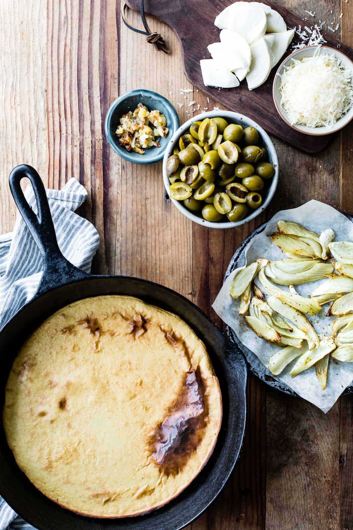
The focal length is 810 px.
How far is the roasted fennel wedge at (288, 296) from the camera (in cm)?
89.5
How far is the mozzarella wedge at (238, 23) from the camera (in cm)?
90.1
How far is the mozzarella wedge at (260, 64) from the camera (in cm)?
90.4
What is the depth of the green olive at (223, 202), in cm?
87.2
